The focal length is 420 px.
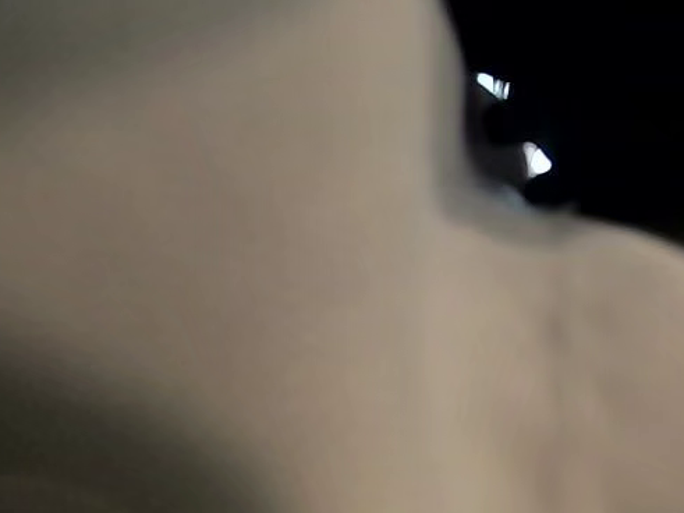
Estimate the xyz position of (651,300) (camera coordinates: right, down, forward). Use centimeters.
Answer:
(7.3, 1.0, 9.5)

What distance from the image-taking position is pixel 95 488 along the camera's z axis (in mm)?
71

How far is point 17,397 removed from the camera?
7.4cm

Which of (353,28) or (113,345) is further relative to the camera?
(353,28)

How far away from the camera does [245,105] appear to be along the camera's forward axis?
9.3cm

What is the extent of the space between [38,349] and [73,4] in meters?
0.07

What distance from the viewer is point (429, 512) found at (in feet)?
0.26

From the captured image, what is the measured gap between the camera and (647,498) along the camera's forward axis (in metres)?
0.08

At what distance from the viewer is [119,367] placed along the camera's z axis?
75mm

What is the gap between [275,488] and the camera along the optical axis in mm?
72

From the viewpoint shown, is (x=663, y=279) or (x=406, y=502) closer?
(x=406, y=502)

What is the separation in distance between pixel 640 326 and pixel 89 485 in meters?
0.12

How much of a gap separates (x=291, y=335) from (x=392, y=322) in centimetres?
2.2

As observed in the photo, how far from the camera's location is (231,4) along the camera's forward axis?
9.4cm

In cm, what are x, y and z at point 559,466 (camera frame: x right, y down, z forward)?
(4.8, 4.6, 8.9)

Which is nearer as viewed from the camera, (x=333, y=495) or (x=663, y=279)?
(x=333, y=495)

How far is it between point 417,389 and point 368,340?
0.01m

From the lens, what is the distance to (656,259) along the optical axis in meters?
0.10

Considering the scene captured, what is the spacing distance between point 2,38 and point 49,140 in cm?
2.0

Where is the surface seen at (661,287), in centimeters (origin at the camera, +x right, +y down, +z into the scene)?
(7.7, 0.8, 9.7)

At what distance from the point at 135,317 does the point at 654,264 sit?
0.12m
